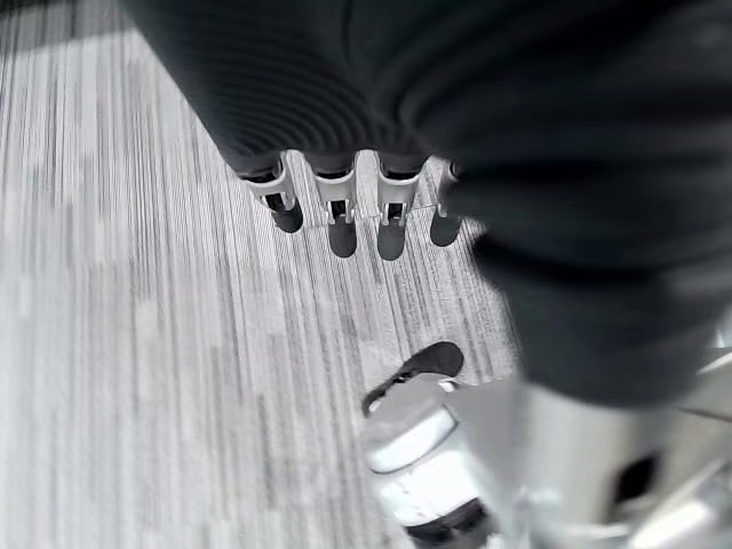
Measured from the camera, the point at <503, 126> is two inches away.
Measured from the camera, the point at <300, 312> is twenty-four inches away.
Measured from the camera, the point at <140, 227> is twenty-six inches away.
Measured from the camera, the point at <650, 312> is three inches away.
